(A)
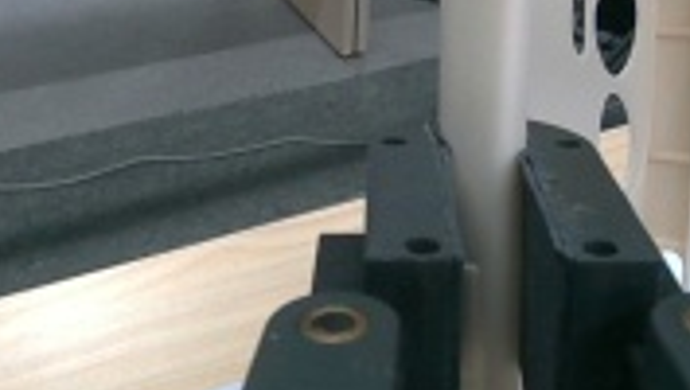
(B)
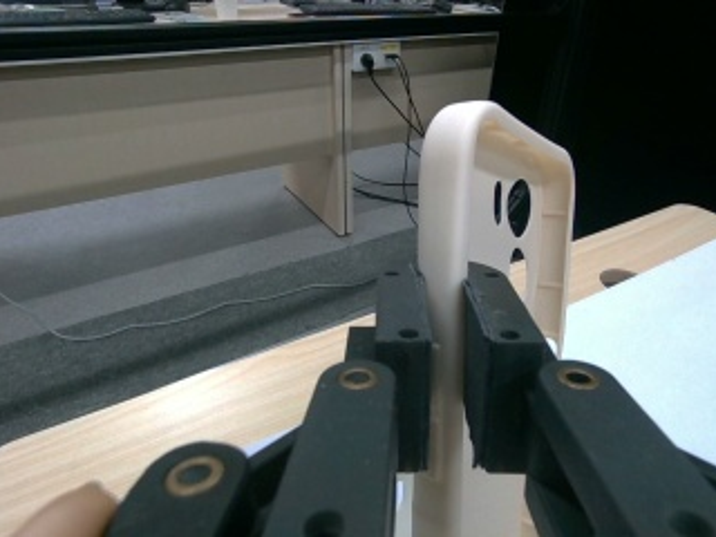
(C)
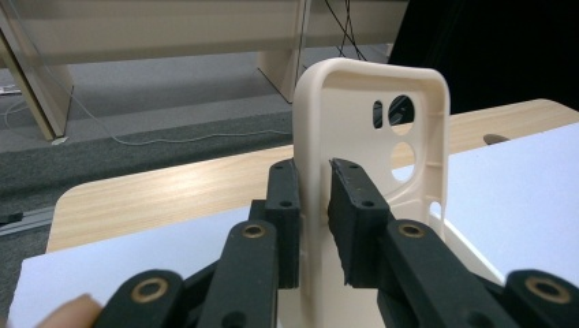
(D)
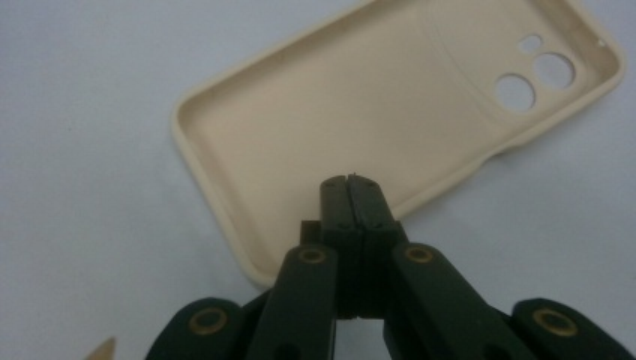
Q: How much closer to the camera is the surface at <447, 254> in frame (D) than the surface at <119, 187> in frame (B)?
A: 3.9 feet
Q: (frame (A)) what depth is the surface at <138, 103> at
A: about 5.2 feet
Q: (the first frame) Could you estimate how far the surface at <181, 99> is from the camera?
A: about 5.3 feet
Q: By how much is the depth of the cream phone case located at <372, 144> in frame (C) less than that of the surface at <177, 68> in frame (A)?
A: 5.0 feet
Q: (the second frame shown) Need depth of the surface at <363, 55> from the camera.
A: about 4.7 feet
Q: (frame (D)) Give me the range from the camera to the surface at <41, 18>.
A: about 0.5 feet
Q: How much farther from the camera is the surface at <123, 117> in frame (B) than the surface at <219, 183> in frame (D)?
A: 3.7 feet
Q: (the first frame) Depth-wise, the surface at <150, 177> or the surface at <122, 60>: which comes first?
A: the surface at <150, 177>
